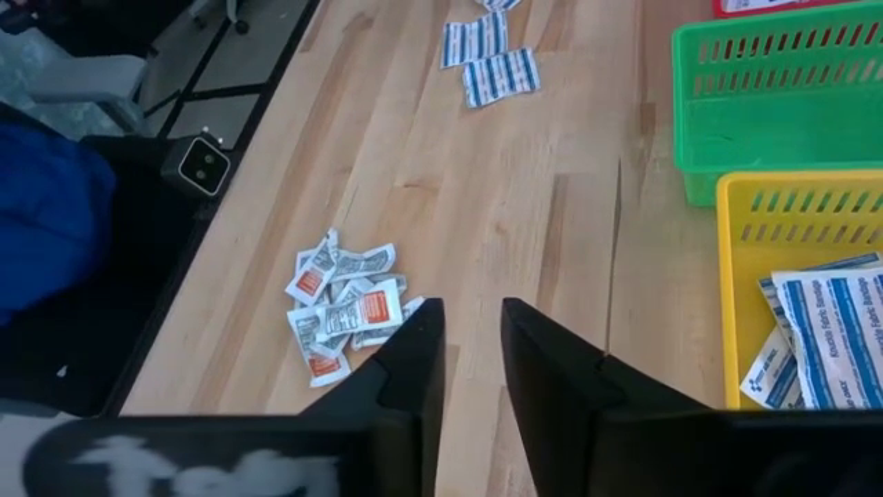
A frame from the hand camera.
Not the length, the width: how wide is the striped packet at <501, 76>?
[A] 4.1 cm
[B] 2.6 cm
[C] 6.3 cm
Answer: C
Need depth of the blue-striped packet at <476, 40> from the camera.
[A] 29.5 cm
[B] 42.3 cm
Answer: B
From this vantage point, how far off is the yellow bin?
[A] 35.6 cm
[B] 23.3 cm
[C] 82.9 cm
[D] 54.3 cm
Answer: B
